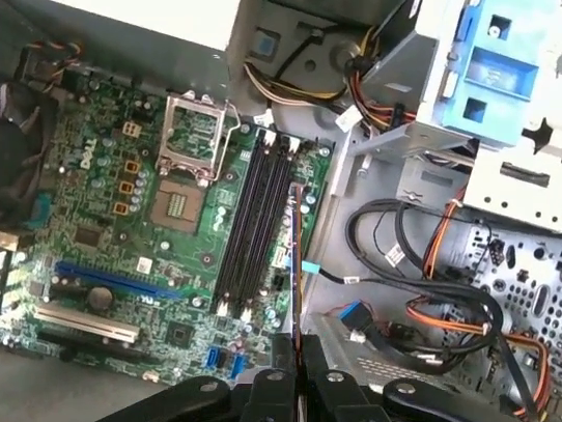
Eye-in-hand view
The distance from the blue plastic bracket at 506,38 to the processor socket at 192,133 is 237 millimetres.
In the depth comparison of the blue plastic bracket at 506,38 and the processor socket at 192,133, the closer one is the blue plastic bracket.
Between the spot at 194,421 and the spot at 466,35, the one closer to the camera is the spot at 194,421.
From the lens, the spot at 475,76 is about 216 millimetres away.
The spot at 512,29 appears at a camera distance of 212 millimetres.
